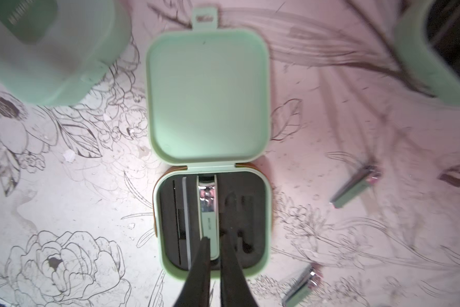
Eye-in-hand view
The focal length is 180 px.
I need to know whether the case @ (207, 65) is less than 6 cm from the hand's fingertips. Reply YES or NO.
NO
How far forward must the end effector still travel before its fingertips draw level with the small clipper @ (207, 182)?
Roughly 7 cm ahead of the tips.
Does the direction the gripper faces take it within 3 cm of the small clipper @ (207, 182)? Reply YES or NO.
YES
